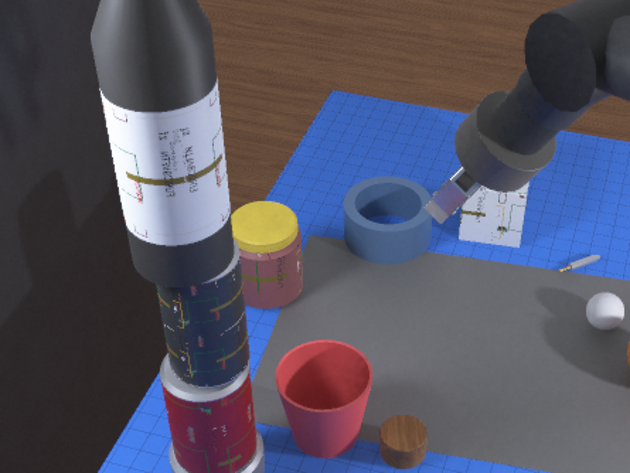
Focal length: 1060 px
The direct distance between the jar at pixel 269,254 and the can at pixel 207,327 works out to 282 mm.
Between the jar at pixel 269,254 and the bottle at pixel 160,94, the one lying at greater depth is the jar.
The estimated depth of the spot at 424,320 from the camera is 1120 mm.
